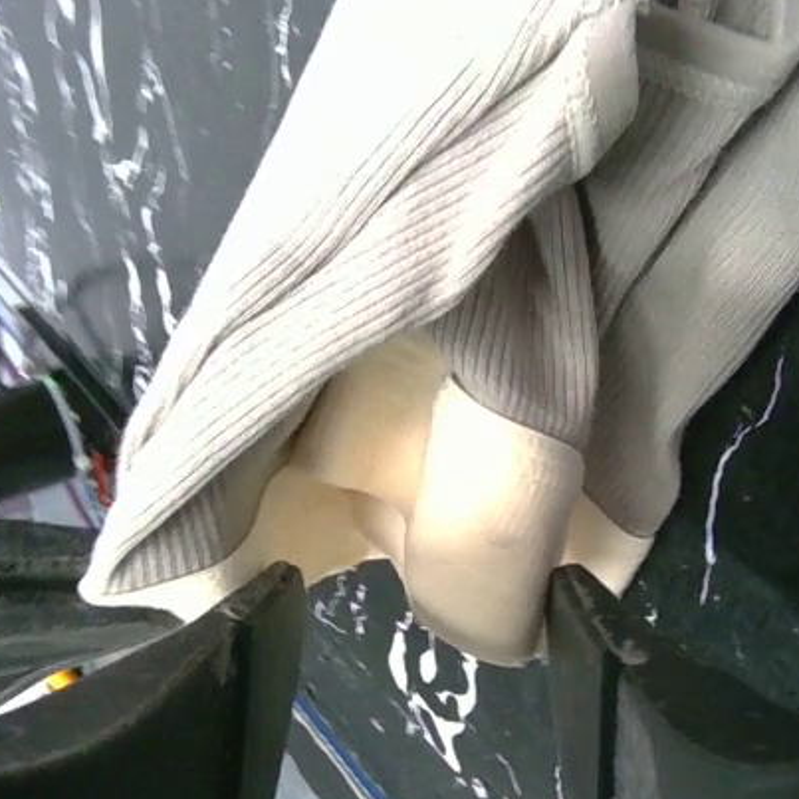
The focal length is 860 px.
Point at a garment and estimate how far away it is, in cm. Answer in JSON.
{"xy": [601, 230], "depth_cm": 13.4}
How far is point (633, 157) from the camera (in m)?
0.125
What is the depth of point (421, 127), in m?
0.104
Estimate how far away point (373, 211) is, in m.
0.108
